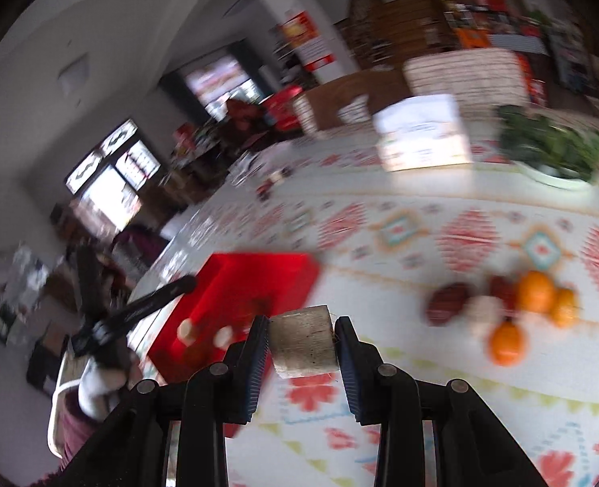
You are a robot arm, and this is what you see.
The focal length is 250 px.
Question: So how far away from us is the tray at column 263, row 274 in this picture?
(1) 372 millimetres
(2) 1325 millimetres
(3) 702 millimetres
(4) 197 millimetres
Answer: (1)

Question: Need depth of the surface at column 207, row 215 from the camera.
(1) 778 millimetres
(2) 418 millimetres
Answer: (1)

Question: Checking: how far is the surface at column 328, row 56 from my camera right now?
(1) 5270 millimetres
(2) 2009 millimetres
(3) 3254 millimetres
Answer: (2)

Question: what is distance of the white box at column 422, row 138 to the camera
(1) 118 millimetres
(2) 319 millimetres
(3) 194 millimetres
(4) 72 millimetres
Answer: (2)

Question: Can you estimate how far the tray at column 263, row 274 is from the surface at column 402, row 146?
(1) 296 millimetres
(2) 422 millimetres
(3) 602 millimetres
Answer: (1)

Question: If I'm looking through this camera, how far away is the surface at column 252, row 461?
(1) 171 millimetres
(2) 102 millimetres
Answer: (1)

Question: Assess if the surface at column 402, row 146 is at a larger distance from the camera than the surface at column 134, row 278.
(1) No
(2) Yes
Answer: (1)

